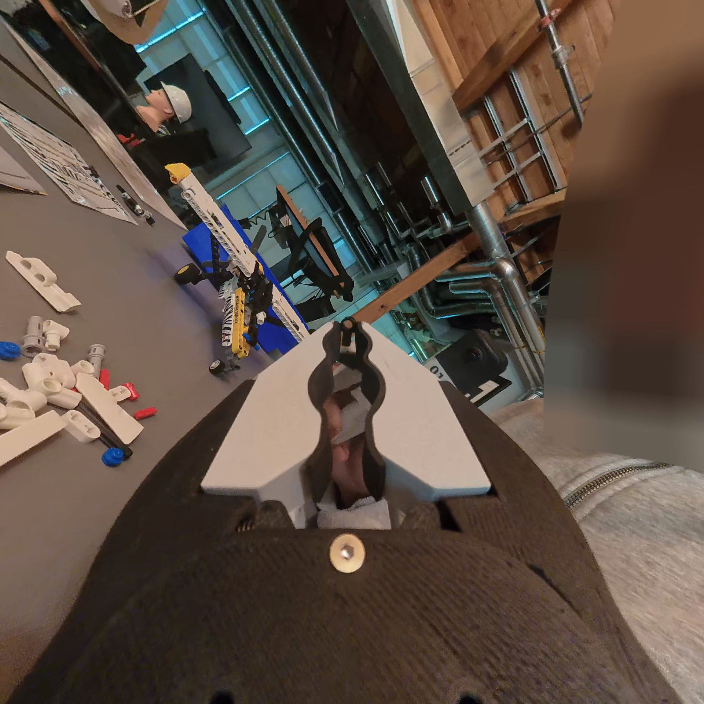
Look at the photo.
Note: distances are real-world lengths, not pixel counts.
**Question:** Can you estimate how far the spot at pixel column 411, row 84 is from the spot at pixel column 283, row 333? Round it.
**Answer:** 2.8 m

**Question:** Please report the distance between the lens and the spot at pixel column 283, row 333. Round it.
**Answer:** Looks like 0.6 m.

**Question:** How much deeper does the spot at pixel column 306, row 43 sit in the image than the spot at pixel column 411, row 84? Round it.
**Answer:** Around 1.9 m, I think.

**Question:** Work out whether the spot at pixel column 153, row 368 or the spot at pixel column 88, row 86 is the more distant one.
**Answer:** The spot at pixel column 88, row 86 is further.

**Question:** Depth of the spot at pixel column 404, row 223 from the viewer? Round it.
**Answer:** I'd estimate 4.7 m.

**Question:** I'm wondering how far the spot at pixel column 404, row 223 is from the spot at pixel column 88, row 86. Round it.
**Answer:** It's about 3.8 m.

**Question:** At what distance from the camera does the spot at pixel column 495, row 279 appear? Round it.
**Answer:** Maybe 2.7 m.

